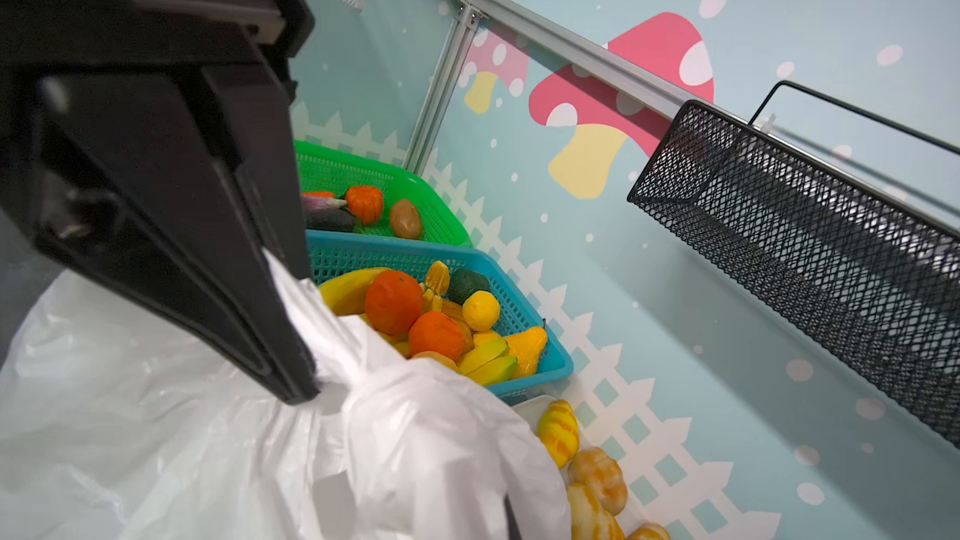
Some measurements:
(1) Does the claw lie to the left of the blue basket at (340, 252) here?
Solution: No.
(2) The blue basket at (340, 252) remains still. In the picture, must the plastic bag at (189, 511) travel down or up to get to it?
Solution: up
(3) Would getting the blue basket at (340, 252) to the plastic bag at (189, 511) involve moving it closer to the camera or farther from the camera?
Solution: closer
